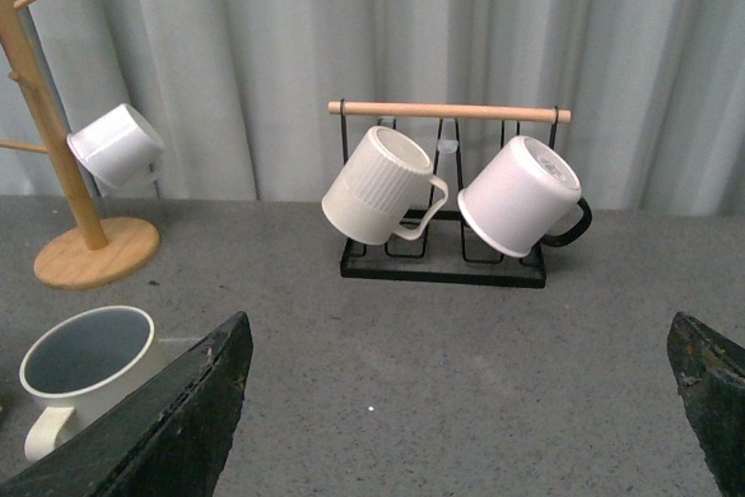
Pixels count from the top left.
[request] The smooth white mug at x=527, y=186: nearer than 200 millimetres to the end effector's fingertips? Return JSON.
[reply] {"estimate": false}
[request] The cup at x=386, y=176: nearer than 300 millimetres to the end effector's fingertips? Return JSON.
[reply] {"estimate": false}
